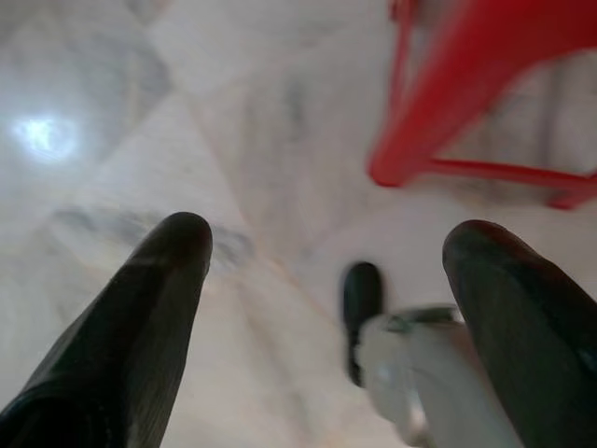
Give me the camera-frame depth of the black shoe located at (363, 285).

59.5cm

